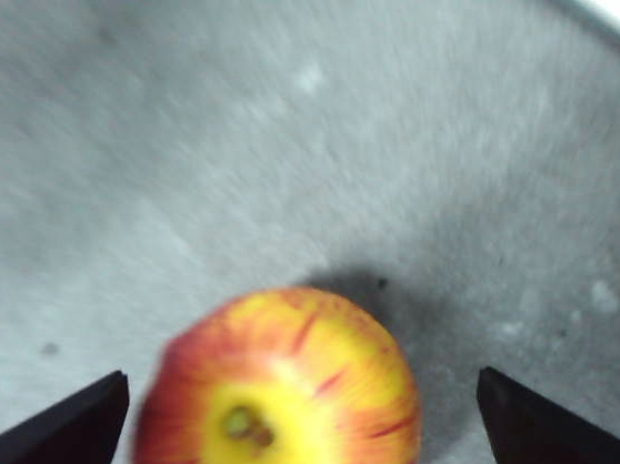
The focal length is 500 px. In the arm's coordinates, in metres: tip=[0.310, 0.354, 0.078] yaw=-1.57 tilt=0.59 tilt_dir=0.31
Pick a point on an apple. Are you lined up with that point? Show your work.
Apple: at (278, 416)
Where the gripper would land: (307, 385)
Error right in the image ≈ -0.003 m
Error up in the image ≈ -0.006 m
Image right, in the arm's axes = (cos(yaw), sin(yaw)) = (cos(-1.57), sin(-1.57)) = (0.001, -1.000)
Image up, in the arm's axes = (-sin(yaw), cos(yaw)) = (1.000, 0.001)
Move = error right × image right + error up × image up = -0.003 × (0.001, -1.000) + (-0.006) × (1.000, 0.001) = (-0.006, 0.003) m
New position = tip + move = (0.310, 0.354) + (-0.006, 0.003) = (0.304, 0.357) m
Distance to move = √((-0.006)² + 0.003²) = 0.007 m
Lined up (within 0.02 m)? 0.007 < 0.02, so yes
